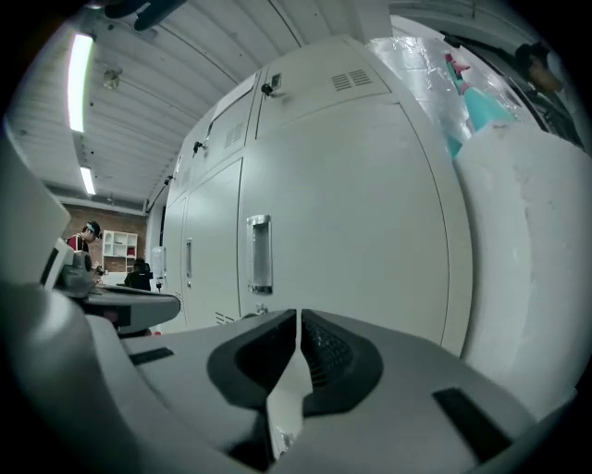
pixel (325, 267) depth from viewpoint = 6.0 inches
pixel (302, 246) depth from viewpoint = 6.5 inches
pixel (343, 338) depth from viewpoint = 2.5 inches
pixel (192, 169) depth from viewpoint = 15.1 inches
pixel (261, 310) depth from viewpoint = 7.0 inches
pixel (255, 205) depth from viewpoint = 8.4 inches
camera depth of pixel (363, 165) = 5.6 inches
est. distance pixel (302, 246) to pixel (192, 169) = 19.4 inches
